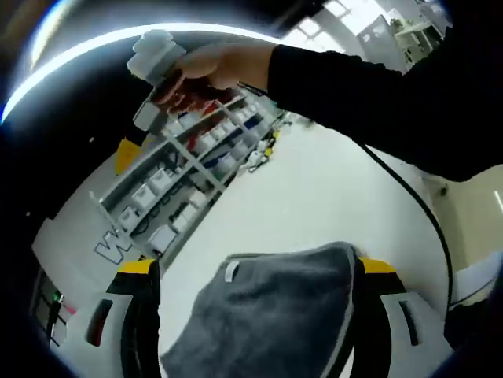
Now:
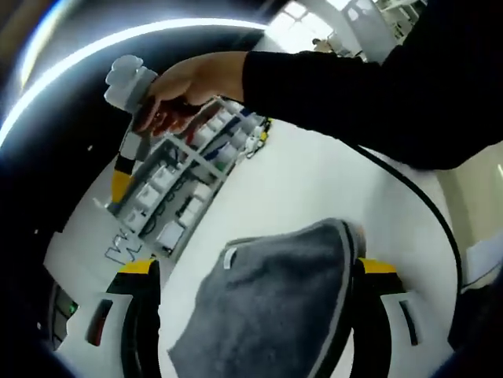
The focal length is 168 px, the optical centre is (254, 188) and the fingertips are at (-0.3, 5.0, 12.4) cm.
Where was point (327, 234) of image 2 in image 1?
[336, 257]
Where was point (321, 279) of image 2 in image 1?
[327, 297]
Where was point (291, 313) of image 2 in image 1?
[300, 327]
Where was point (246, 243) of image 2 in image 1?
[251, 258]
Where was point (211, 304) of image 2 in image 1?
[211, 315]
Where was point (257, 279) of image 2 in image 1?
[263, 295]
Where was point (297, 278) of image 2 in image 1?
[305, 295]
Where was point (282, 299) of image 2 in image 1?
[290, 314]
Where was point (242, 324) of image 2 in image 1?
[247, 337]
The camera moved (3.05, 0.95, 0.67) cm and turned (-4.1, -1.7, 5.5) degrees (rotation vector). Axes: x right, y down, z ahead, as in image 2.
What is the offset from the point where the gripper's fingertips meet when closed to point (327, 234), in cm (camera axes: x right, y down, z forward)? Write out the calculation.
Match in image 1: (336, 257)
Lens distortion: too large to triangulate
Depth by eye: about 17.1 cm
Right of the camera: about 8.2 cm
Down from the camera: about 5.2 cm
From the fingertips = (right, down, depth) - fingertips = (8.2, 5.2, 17.1) - (-0.3, 5.0, 12.4) = (8.5, 0.2, 4.7) cm
Between the fingers? no
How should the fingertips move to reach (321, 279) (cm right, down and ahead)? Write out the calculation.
Match in image 1: (327, 297)
Lens distortion: too large to triangulate
Depth by eye: about 14.2 cm
Right of the camera: about 6.8 cm
Down from the camera: about 9.2 cm
From the fingertips = (right, down, depth) - fingertips = (6.8, 9.2, 14.2) - (-0.3, 5.0, 12.4) = (7.1, 4.2, 1.8) cm
Between the fingers? no
